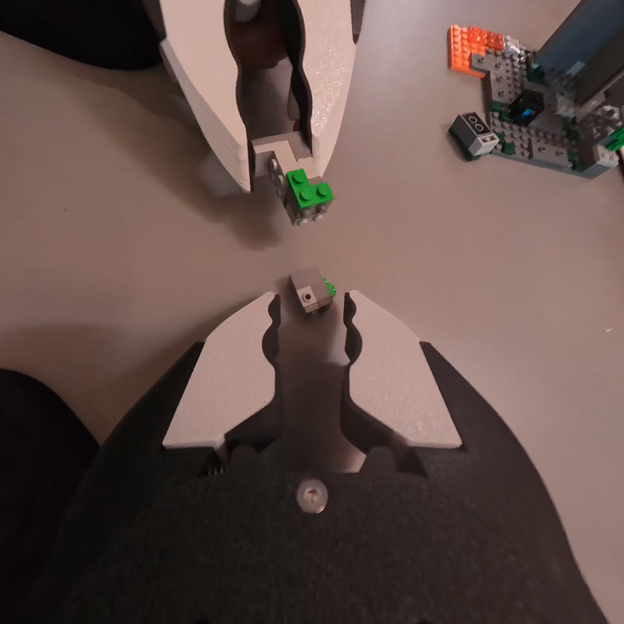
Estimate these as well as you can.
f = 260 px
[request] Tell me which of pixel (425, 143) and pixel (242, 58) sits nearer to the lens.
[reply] The closer one is pixel (242, 58).
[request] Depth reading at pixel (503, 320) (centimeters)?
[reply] The depth is 17.3 cm.
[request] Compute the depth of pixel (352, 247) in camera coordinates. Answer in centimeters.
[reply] Looks like 16.8 cm.
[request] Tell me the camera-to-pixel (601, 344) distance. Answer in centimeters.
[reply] That's 18.1 cm.
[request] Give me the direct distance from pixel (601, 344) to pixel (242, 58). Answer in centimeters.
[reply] 29.4 cm
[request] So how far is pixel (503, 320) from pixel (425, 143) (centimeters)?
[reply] About 14.2 cm.
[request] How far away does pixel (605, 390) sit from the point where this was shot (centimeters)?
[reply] The depth is 17.2 cm.
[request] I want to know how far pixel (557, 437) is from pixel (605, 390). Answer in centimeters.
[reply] It's about 5.2 cm.
